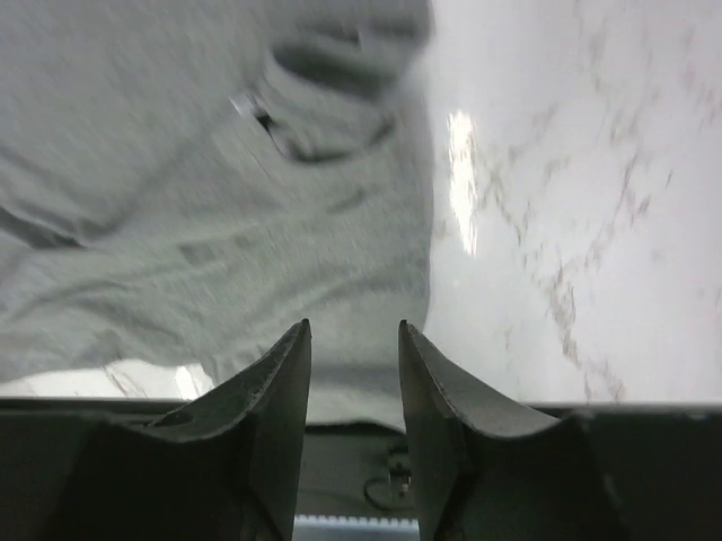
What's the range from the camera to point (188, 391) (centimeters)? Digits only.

41.5

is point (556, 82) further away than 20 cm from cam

yes

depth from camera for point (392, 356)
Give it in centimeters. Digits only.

36.9

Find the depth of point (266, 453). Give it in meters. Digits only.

0.079

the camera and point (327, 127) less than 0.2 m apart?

no

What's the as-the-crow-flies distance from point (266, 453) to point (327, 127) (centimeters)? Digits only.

25.4

